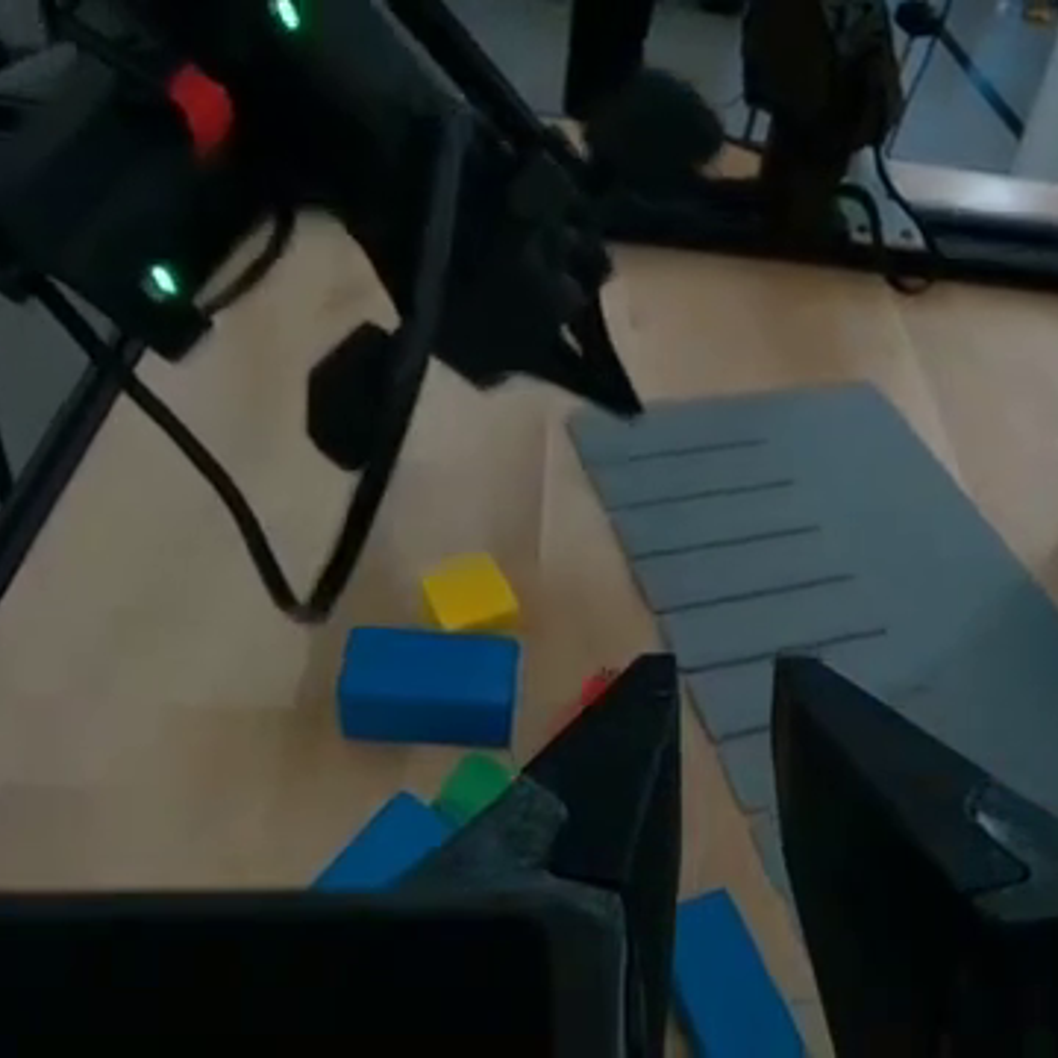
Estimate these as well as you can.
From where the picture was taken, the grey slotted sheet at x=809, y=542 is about 18 inches away.
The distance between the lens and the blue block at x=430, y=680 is 13 inches.
